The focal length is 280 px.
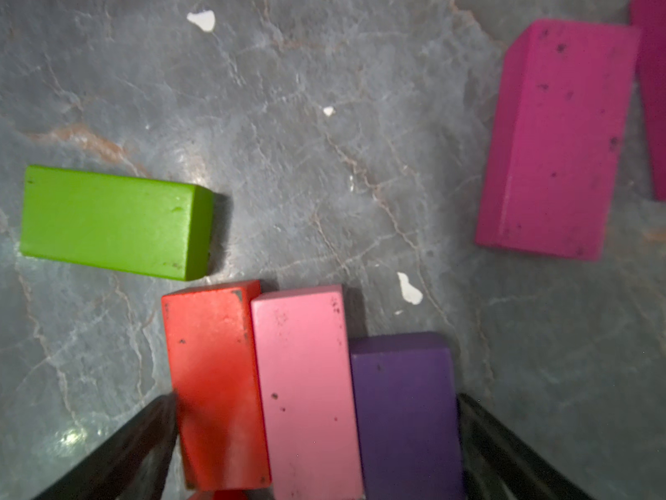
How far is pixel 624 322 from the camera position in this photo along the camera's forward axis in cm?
9.6

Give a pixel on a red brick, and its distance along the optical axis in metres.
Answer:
(216, 380), 0.085 metres

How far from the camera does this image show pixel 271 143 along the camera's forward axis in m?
0.099

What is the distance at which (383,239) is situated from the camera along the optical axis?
99 millimetres

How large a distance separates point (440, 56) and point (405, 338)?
8.9 centimetres

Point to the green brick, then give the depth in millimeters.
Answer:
(113, 221), 86 millimeters

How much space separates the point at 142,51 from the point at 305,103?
0.212 ft

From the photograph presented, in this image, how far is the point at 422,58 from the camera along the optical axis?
9.7 cm

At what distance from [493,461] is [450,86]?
0.106m

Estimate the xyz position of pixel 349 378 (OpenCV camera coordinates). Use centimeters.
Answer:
(0.5, 3.6, 8.4)

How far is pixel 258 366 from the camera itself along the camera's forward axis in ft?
0.279

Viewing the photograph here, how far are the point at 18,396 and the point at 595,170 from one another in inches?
8.45

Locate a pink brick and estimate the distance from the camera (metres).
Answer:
[302,380], 0.084 metres

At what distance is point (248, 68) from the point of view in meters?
0.098

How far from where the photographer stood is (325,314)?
0.084 metres

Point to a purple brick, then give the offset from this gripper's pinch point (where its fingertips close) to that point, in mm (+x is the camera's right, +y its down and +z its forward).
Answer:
(402, 411), offset (27, -5, -10)

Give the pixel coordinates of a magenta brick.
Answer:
(553, 138)

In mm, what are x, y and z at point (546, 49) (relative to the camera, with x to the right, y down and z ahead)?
(60, -53, 83)

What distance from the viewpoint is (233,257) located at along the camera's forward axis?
0.100 m
